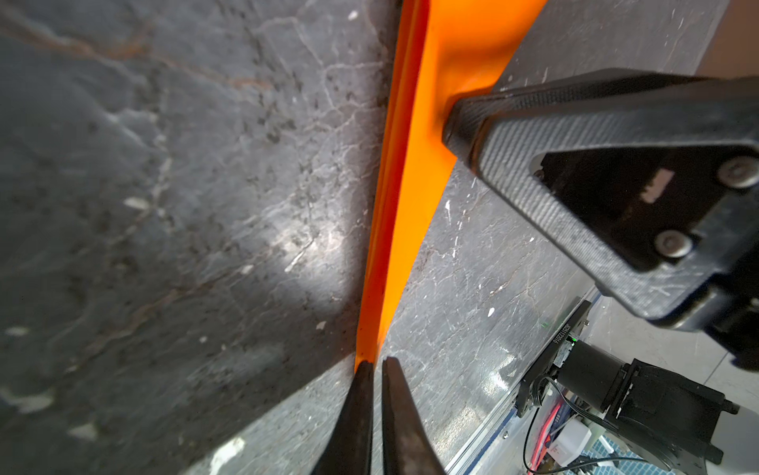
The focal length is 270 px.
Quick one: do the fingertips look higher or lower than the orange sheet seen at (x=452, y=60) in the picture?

lower

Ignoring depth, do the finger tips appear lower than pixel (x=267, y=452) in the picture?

no

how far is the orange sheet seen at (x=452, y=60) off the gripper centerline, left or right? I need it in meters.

right by 0.024 meters

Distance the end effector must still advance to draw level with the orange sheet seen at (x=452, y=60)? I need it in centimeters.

roughly 3.4 centimeters

